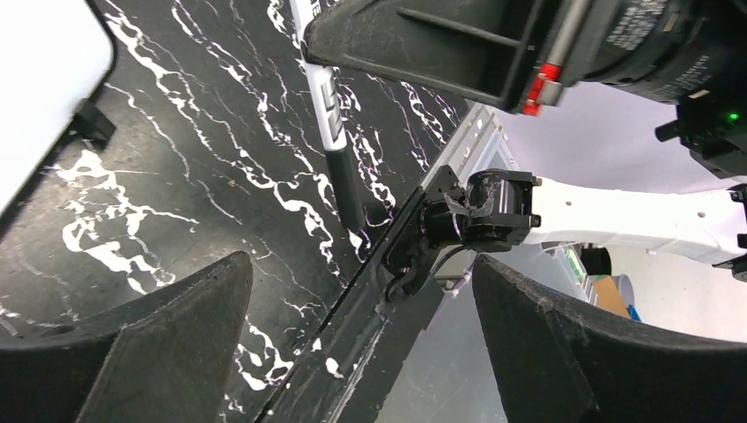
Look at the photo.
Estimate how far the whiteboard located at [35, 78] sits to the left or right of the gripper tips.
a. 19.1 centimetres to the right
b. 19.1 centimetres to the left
b.

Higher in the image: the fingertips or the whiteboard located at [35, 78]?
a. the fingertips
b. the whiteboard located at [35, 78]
b.

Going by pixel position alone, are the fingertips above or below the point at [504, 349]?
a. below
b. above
b.

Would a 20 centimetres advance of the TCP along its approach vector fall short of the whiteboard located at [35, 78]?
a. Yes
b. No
b.

